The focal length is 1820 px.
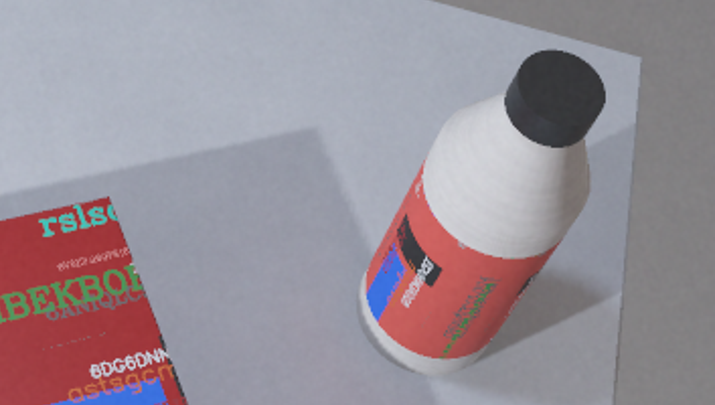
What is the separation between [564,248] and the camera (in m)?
0.77

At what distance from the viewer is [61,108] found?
739mm

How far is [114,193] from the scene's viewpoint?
2.378ft

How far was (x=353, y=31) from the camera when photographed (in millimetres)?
797

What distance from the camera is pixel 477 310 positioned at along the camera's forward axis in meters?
0.67

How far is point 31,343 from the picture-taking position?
2.061 ft

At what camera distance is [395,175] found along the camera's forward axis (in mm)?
764

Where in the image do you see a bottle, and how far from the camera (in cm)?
[483,217], 62.4 cm

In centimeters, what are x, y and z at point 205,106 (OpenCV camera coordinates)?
(-6.3, -4.0, 75.8)

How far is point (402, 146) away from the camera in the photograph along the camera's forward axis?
77.2cm
